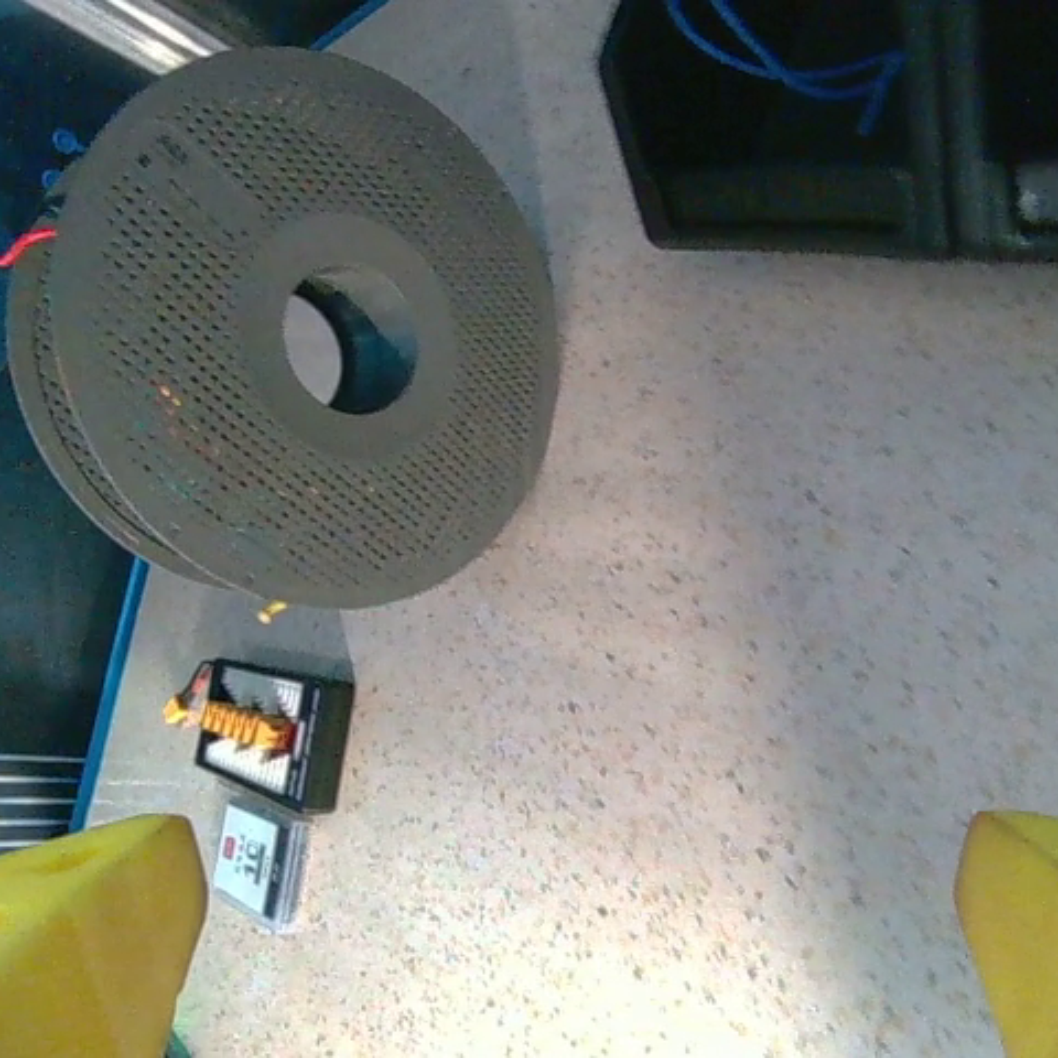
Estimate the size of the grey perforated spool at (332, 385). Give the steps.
Actual size ≈ 19.2 cm
Edges: (176, 73), (431, 583)
Apparent size = √((431 − 176)² + (583 − 73)²) = 570 px
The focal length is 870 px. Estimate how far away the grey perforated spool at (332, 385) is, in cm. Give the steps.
Distance from the camera = focal length × actual size / apparent size = 870 × 19.2 / 570 = 29.3 cm
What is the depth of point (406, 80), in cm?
57.0
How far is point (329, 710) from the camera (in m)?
0.440
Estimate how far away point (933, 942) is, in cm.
22.5
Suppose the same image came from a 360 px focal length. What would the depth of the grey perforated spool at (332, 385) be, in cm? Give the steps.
Distance from the camera = focal length × actual size / apparent size = 360 × 19.2 / 570 = 12.1 cm
